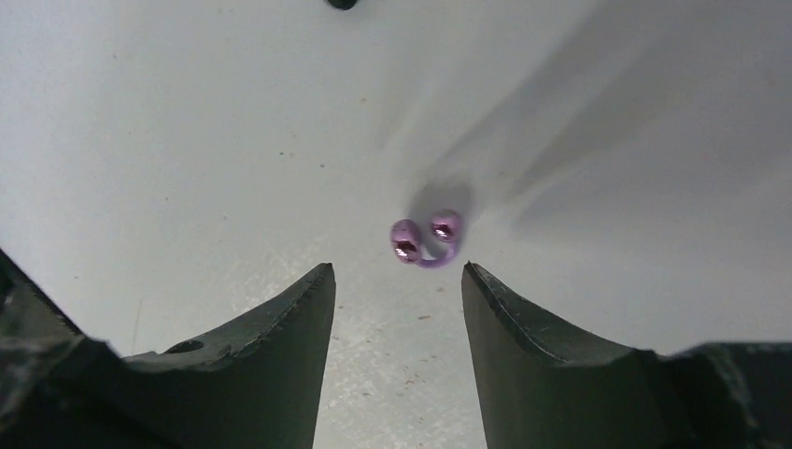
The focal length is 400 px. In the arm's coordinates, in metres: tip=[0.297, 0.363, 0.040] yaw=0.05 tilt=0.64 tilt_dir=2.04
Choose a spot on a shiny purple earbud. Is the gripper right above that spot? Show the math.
Shiny purple earbud: pixel (446, 220)
Where the gripper would land: (413, 251)
Error right in the image ≈ 0.014 m
Error up in the image ≈ 0.013 m
Image right, in the arm's axes = (cos(yaw), sin(yaw)) = (cos(0.05), sin(0.05)) = (0.999, 0.050)
Image up, in the arm's axes = (-sin(yaw), cos(yaw)) = (-0.050, 0.999)
Move = error right × image right + error up × image up = 0.014 × (0.999, 0.050) + 0.013 × (-0.050, 0.999) = (0.013, 0.014) m
Goal = tip + move = (0.297, 0.363) + (0.013, 0.014) = (0.310, 0.377) m
Distance to move = √(0.013² + 0.014²) = 0.019 m
Lined up (within 0.02 m)? 0.019 < 0.02, so yes
